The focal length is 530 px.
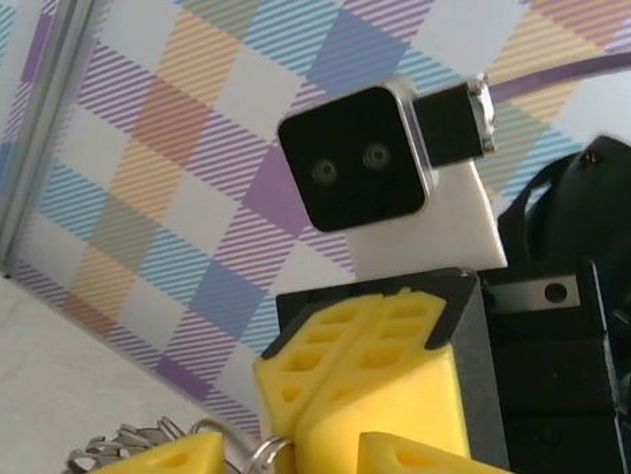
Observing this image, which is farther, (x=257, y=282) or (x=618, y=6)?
(x=257, y=282)

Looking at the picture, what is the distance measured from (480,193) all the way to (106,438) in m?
0.546

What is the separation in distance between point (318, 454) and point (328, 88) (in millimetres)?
579

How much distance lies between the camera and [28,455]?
0.504m

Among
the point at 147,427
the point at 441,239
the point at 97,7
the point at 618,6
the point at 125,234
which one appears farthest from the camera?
the point at 125,234

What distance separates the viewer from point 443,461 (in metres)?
0.077

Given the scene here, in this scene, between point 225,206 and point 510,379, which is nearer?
point 510,379

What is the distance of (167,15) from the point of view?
0.652 m

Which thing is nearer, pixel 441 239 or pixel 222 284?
pixel 441 239

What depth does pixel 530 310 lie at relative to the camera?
0.158 metres

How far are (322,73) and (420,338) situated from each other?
1.826 ft

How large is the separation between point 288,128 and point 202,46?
0.537 metres

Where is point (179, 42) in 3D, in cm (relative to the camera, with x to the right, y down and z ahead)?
(-16.9, -24.1, 65.7)

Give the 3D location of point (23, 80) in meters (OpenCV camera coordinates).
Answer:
(-0.369, -0.199, 0.654)

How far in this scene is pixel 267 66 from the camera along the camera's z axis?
642mm

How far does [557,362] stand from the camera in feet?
0.487

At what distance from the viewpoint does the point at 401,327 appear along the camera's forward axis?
0.415 ft

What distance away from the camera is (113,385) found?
0.645 m

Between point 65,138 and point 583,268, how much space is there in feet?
2.371

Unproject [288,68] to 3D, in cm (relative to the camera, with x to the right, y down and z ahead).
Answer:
(-3.3, -20.1, 63.7)

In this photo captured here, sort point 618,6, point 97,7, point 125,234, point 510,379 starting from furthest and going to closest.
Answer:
point 125,234 > point 97,7 > point 618,6 > point 510,379

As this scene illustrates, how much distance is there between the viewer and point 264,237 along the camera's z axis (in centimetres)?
69.6
